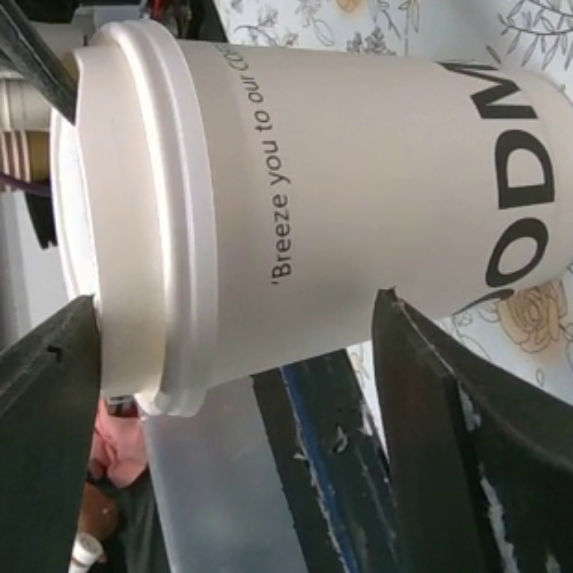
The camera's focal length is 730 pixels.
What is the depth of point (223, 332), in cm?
13.8
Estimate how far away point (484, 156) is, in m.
0.16
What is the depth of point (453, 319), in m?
0.24
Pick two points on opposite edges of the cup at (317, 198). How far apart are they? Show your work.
True size ≈ 6.8 cm
Edge pixels: (297, 358), (336, 53)
Size in pixels = √((336 - 297)² + (358 - 53)²) = 307 px
